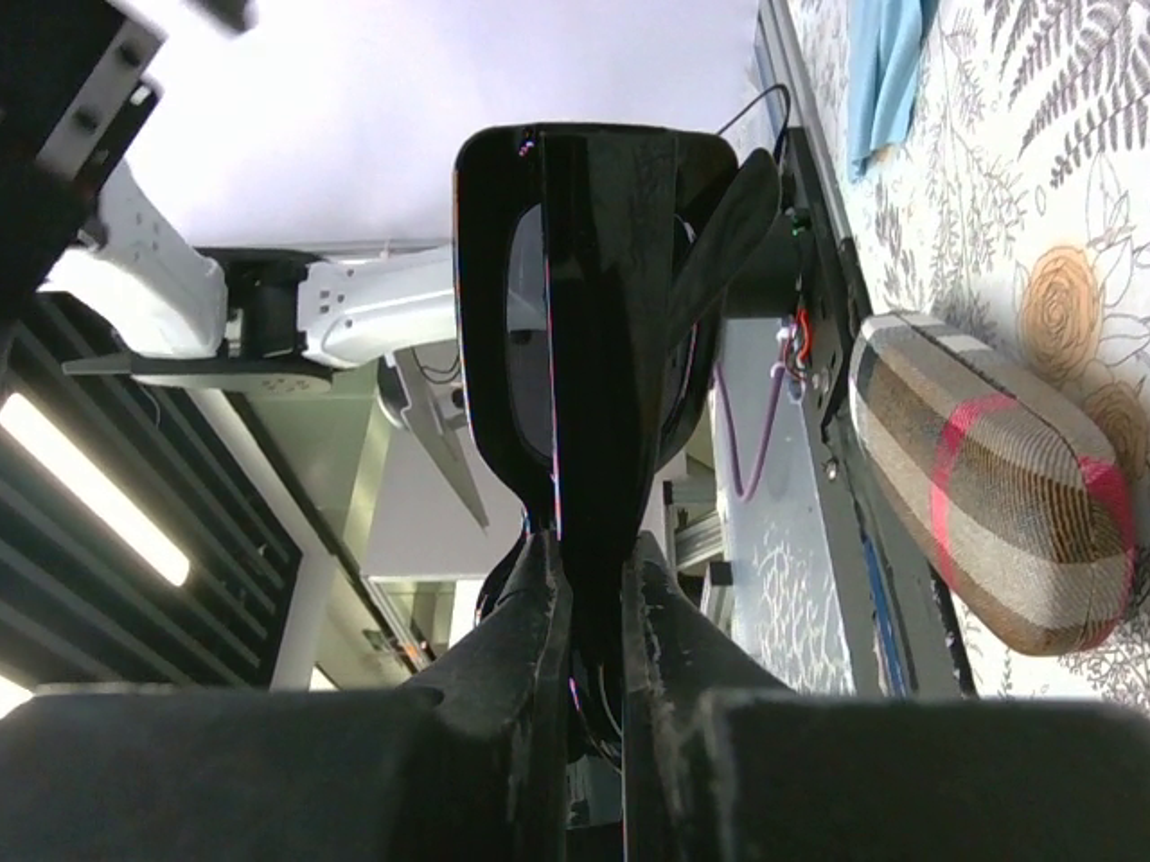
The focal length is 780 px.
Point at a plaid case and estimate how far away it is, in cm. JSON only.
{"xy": [996, 471], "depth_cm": 18.3}
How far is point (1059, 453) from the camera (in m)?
0.174
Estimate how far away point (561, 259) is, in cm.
11.0
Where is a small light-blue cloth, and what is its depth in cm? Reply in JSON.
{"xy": [890, 85], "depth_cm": 32.2}
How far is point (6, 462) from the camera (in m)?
2.494
